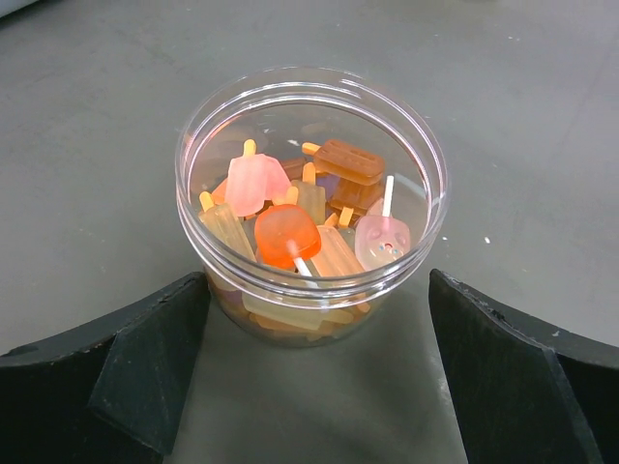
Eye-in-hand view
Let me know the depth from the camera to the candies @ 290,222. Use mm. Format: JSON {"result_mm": 133}
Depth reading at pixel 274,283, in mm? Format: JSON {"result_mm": 114}
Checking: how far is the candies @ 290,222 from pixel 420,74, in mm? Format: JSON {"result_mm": 152}
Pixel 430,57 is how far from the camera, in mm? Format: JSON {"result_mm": 238}
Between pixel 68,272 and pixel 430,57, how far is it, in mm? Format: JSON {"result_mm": 232}
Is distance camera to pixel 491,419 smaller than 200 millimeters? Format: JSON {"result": true}
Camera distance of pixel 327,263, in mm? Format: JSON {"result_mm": 127}
